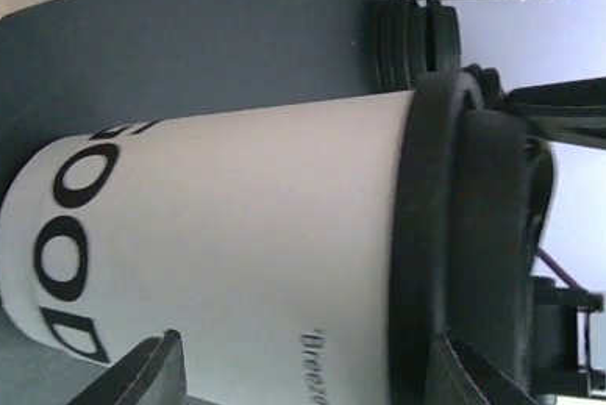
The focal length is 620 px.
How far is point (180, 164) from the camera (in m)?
0.130
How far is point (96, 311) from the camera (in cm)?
13.3
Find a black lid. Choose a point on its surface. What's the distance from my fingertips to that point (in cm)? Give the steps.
Where the fingertips would meet: at (308, 371), depth: about 9.6 cm
Black lid: at (477, 174), depth: about 10.8 cm
Forward = object depth - fingertip depth = 10.8 - 9.6 = 1.2 cm
Right of the fingertips: about 3.0 cm
Down from the fingertips: about -3.0 cm
Straight-line distance = sqrt(forward^2 + right^2 + down^2) = sqrt(1.2^2 + 3.0^2 + (-3.0)^2) = 4.4 cm
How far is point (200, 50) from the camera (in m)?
0.244
